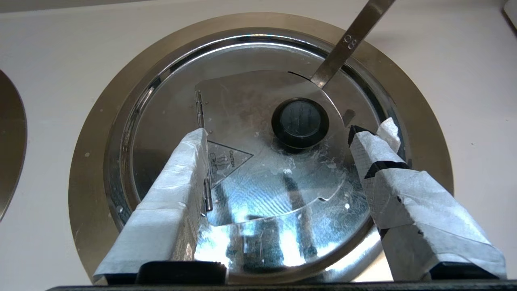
Find a black knob. Give the pixel, then the depth in centimeters. (301,121), 19.4 centimeters
Locate the stainless lid with one point. (250,181)
